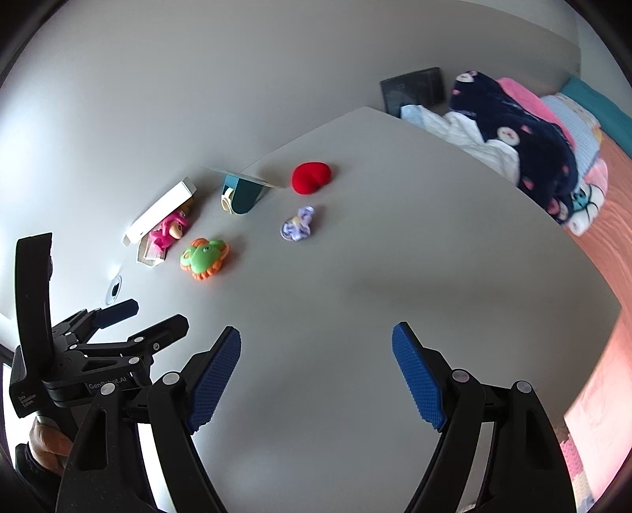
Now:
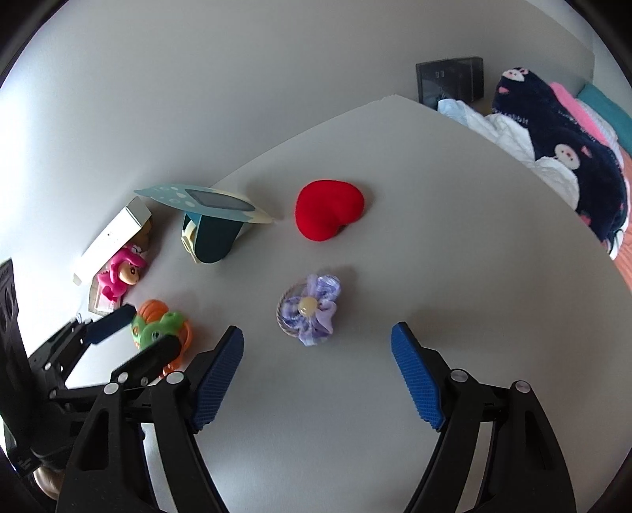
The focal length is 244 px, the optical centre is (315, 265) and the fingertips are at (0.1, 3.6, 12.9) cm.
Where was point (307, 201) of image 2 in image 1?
[299, 173]
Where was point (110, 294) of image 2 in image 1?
[160, 245]
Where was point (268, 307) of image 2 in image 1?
[275, 232]
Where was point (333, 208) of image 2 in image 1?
[313, 176]
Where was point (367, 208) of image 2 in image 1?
[334, 176]
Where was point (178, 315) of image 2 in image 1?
[219, 240]
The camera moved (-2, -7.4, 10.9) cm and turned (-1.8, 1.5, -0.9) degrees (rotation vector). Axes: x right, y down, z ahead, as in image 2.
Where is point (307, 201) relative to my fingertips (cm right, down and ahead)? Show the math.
In image 1: (299, 173)
Lens distortion: too large to triangulate
Depth by eye ≈ 15.5 cm
Right of the camera = (x - centre x) · depth / focal length = (307 - 315) · 15.5 / 244 = -0.5 cm
Down from the camera = (y - centre y) · depth / focal length = (201 - 265) · 15.5 / 244 = -4.1 cm
Offset = (right, down, depth) - fingertips = (-0.5, -4.1, 15.5) - (0.1, 3.6, 12.9) = (-0.6, -7.7, 2.6) cm
Between the fingers? no
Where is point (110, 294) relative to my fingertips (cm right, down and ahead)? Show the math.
In image 1: (160, 245)
Lens distortion: too large to triangulate
Depth by eye ≈ 18.5 cm
Right of the camera ≈ -21.4 cm
Down from the camera ≈ 3.1 cm
Offset = (right, down, depth) - fingertips = (-21.4, 3.1, 18.5) - (0.1, 3.6, 12.9) = (-21.5, -0.5, 5.6) cm
Between the fingers? no
